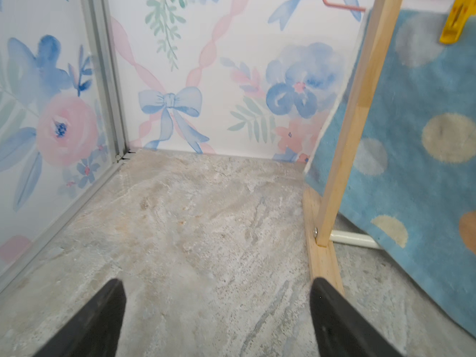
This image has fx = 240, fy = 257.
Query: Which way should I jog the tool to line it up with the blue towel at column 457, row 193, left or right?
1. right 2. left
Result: 1
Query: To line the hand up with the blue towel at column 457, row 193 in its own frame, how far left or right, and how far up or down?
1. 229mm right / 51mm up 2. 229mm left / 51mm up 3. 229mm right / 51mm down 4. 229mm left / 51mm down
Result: 3
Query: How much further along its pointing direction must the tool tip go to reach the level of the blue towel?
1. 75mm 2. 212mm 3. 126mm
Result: 3
